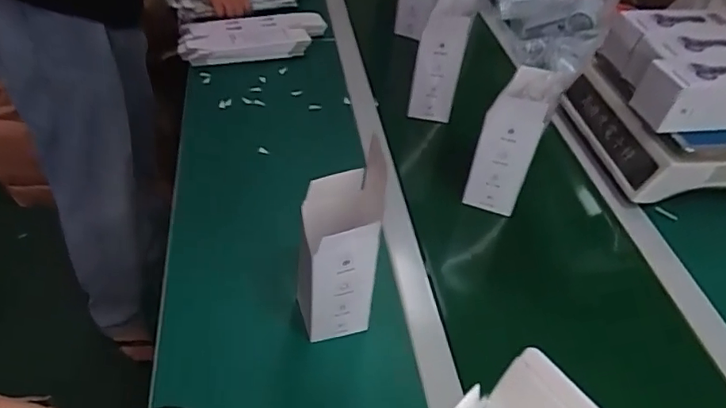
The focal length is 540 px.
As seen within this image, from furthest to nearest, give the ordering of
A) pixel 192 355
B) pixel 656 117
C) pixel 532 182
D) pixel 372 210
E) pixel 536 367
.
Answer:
1. pixel 192 355
2. pixel 532 182
3. pixel 656 117
4. pixel 372 210
5. pixel 536 367

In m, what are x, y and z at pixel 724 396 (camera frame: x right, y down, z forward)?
(0.403, 0.218, 0.632)

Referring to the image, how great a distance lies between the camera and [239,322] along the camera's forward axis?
94.5 cm

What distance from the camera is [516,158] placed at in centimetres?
74.6

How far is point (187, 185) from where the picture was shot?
939mm

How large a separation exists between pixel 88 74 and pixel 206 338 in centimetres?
51.3

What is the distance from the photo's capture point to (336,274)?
21.15 inches

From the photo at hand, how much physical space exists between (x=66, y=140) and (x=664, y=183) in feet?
3.288

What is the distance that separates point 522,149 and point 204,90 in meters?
0.585

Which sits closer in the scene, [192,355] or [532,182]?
[532,182]

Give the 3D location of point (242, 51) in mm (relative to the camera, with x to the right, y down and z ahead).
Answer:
(-235, -291, 1028)

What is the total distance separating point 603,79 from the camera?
3.035ft

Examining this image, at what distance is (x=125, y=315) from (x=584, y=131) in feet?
3.605

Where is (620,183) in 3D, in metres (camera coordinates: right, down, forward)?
(0.375, -0.028, 0.830)

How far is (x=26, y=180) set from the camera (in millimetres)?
1536

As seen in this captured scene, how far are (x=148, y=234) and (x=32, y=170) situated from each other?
46.5 cm

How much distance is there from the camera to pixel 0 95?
125.0cm

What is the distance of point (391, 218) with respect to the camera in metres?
0.921

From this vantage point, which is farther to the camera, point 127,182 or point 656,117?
point 127,182

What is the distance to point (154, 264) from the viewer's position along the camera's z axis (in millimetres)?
1382

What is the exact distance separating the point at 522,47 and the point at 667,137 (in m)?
0.424

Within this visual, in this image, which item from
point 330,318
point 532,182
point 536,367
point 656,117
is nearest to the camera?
point 536,367

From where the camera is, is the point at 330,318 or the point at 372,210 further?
the point at 330,318
